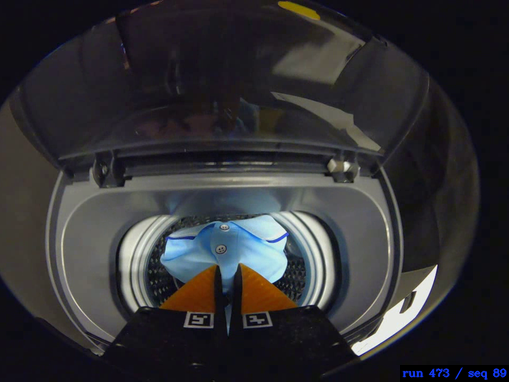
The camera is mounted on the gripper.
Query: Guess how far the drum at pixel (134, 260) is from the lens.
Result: Seen from the camera, the drum at pixel (134, 260) lies at a depth of 150 millimeters.
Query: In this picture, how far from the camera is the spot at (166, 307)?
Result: Measured from the camera, the spot at (166, 307) is 67 millimeters away.
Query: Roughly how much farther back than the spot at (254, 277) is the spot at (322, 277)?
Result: The depth gap between the spot at (254, 277) and the farther spot at (322, 277) is 69 millimeters.
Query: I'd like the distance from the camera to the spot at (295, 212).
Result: In this image, the depth of the spot at (295, 212) is roughly 215 millimeters.
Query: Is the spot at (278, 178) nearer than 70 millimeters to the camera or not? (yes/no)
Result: no
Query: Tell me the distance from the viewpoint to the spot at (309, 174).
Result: Looking through the camera, the spot at (309, 174) is about 155 millimeters away.
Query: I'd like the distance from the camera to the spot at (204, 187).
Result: Relative to the camera, the spot at (204, 187) sits at a depth of 126 millimeters.
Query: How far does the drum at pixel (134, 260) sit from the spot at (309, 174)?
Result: The actual distance between the spot at (309, 174) and the drum at pixel (134, 260) is close to 216 millimeters.
